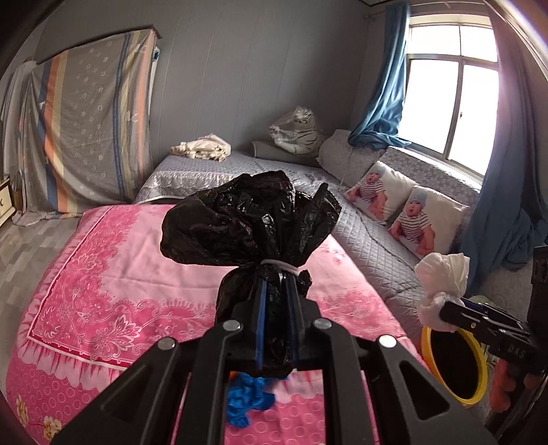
Report the point-to-point distance between the point at (113, 274) and the tied bag at (252, 224). Measure in centimetres. -> 34.3
Which is farther out, the point at (327, 273) or the point at (113, 274)? -> point at (327, 273)
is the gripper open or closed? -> looks closed on something
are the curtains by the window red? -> no, the curtains by the window are blue.
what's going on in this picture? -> a gripper is at a black plastic bag in a room with a pink patterned cloth, a grey cushioned seating area and a bright window.
